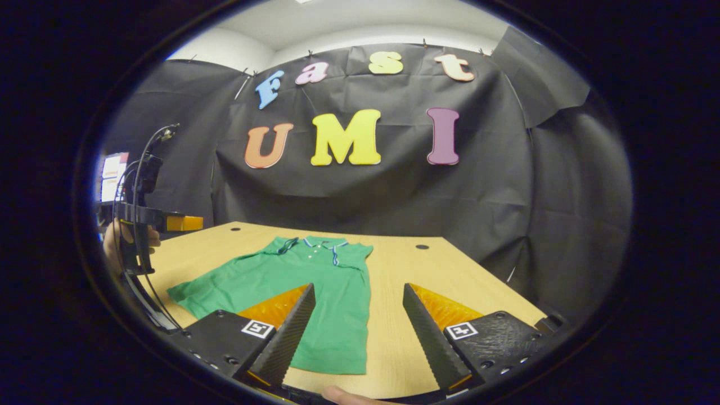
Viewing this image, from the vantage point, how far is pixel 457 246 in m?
0.734

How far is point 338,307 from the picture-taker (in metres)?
0.300

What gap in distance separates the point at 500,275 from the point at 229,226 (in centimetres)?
140.2

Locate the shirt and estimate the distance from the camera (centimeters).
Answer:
[332, 304], 31.3 centimeters

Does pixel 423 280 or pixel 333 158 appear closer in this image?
pixel 423 280

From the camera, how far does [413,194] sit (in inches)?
30.90

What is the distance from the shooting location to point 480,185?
664 millimetres

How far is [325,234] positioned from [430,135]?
69.4 cm

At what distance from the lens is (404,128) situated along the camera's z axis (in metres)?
0.719

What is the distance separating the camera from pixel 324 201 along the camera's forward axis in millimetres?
849

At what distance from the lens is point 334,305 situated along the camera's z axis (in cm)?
30.7

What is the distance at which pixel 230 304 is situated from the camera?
0.237 metres

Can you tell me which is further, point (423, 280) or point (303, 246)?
point (303, 246)

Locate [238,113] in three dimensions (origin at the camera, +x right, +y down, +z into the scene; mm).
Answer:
(-886, -762, 892)

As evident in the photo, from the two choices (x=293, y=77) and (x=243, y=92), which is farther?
(x=243, y=92)

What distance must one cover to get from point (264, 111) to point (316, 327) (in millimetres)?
1263

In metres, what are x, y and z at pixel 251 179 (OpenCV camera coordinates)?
(-0.633, -0.183, 0.883)

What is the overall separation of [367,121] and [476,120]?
1.731 feet
